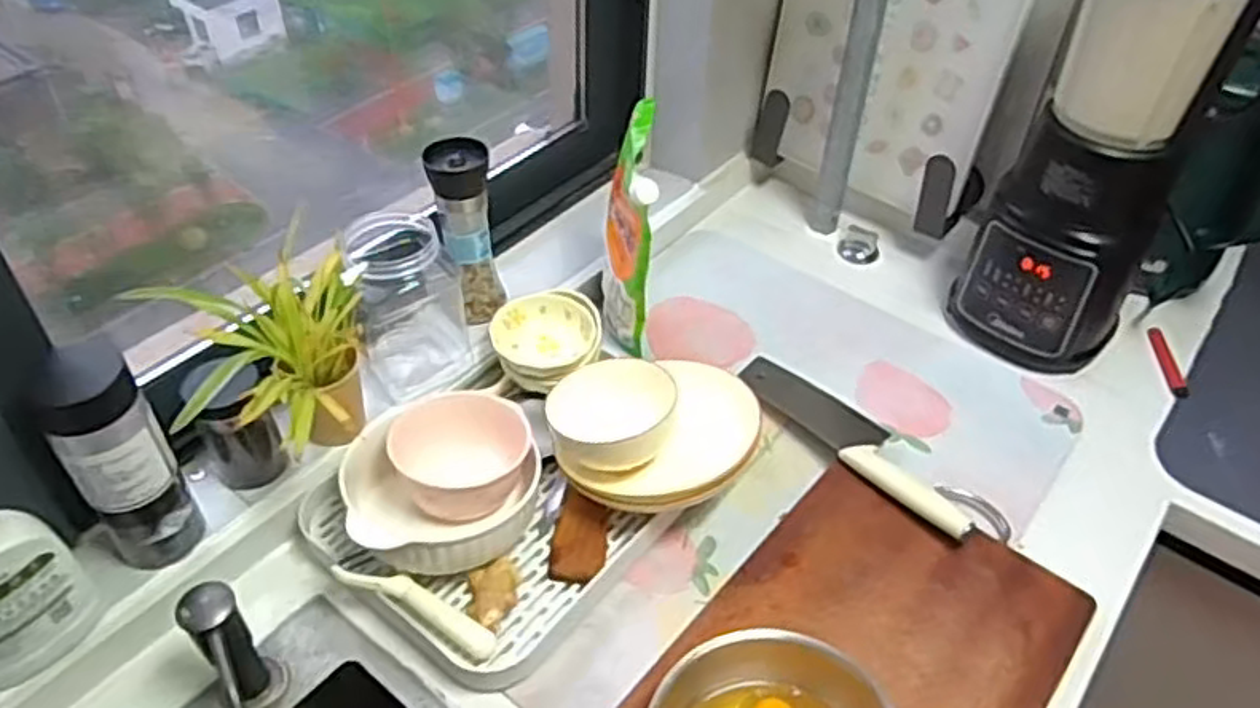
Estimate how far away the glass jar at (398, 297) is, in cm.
85.1
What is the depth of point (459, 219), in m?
0.852
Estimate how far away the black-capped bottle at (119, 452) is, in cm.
67.1
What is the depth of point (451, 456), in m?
0.747
